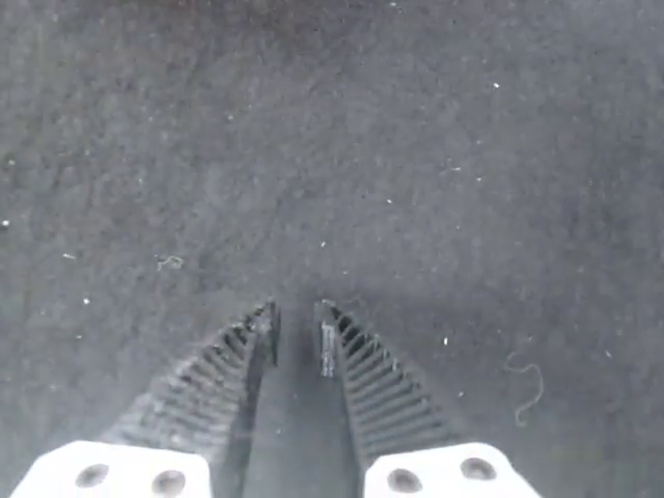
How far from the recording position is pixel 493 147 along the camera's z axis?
0.465 ft

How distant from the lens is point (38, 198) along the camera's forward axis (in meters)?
0.134

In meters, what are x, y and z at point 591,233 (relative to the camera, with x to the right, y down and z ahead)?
(0.079, -0.003, 0.142)

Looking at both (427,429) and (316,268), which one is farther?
(316,268)

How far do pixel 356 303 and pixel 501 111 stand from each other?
0.238 ft

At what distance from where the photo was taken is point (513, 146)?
0.467ft

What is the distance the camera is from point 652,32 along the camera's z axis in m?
0.148

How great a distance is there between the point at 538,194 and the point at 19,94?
155 mm

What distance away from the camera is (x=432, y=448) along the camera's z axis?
0.082 metres

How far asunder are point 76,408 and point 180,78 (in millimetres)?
98

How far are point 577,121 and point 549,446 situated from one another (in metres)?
0.097

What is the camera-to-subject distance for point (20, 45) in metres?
0.137

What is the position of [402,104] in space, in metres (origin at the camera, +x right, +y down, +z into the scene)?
(0.023, -0.042, 0.141)

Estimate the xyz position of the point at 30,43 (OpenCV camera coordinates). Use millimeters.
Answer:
(-86, -58, 137)

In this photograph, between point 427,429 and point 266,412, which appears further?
point 266,412

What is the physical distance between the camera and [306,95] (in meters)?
0.140

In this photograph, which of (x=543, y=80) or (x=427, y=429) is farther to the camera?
(x=543, y=80)

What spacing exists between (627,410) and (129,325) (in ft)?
0.480

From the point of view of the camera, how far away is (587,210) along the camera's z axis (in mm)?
142

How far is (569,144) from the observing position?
0.143 m
